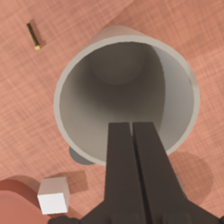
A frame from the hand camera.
How far ahead along the tool axis is the block from the TCP, in inches? Just the number. -> 4.6
How far ahead along the tool axis is the cup @ (124,91) from the TCP, in inches? Just the number. -> 4.9
Which way and how far, horizontally and vertically, to line the fingers up with the block, in inches? -> 2.4 to the left / 5.3 down
